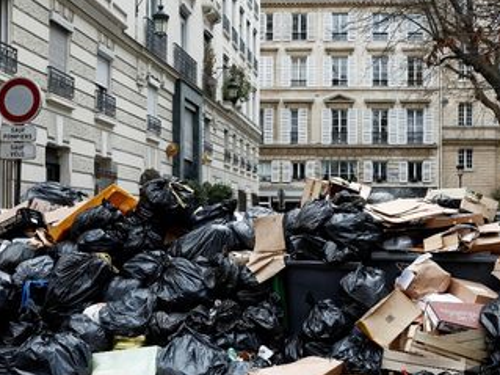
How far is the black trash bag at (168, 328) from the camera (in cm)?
608.2
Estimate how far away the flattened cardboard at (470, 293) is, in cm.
606.2
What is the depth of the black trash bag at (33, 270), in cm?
664.5
